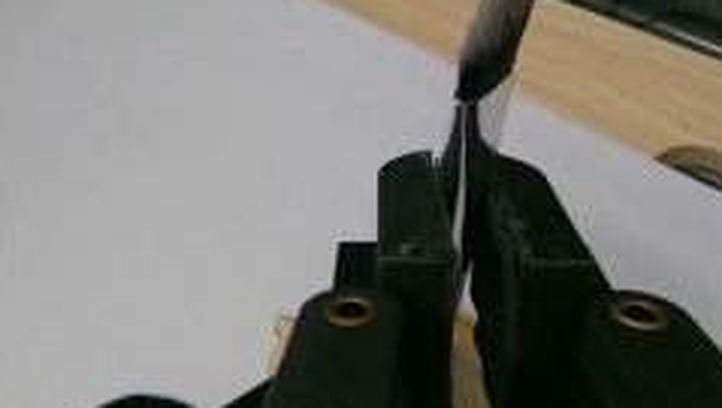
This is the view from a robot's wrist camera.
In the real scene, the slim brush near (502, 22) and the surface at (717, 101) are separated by 331 mm, point to point.
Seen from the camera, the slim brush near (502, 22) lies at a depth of 86 mm.
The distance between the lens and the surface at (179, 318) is 336 mm.
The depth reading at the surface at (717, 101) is 360 mm.
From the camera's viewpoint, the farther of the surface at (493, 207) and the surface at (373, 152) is the surface at (373, 152).
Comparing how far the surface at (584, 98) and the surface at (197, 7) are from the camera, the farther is the surface at (197, 7).
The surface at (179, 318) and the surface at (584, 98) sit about 257 mm from each other.
